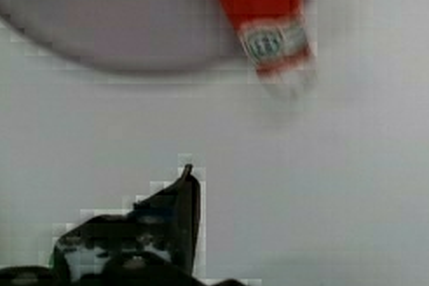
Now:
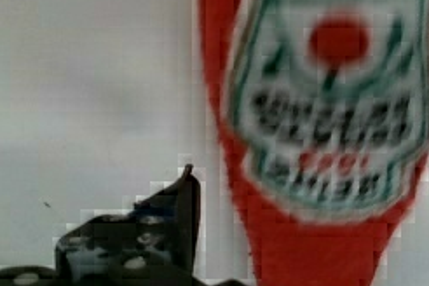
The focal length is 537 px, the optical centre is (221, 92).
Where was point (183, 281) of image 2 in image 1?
on the gripper
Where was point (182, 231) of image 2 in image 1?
on the gripper
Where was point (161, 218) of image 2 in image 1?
on the gripper
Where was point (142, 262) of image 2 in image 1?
on the gripper
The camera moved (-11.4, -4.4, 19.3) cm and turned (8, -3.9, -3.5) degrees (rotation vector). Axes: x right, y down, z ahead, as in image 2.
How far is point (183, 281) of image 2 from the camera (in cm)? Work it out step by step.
Same point in image 1: it moves with the camera, so can't triangulate
Depth by eye: about 9.5 cm
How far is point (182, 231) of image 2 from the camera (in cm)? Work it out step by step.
Same point in image 1: it moves with the camera, so can't triangulate
Depth by eye: about 12.2 cm
